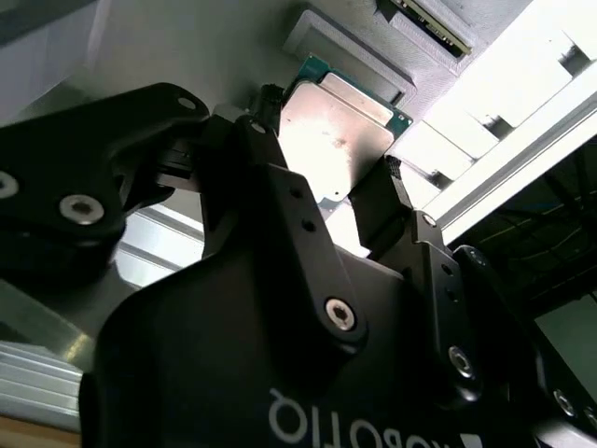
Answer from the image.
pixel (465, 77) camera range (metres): 0.173
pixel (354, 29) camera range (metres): 0.154
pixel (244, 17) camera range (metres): 0.151
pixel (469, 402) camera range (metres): 0.074
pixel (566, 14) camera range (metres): 0.154
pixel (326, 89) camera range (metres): 0.140
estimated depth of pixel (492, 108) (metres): 0.184
